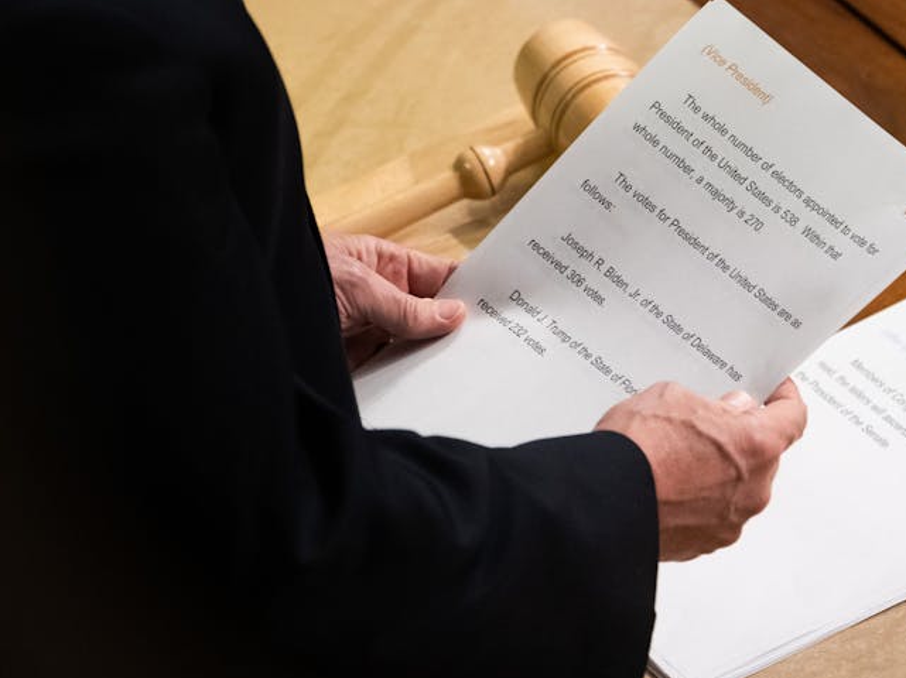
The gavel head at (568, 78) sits 53.0 inches from the camera.
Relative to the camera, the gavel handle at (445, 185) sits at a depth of 53.9 inches.
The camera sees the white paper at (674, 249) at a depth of 45.7 inches.
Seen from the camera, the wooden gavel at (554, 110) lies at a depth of 53.4 inches.
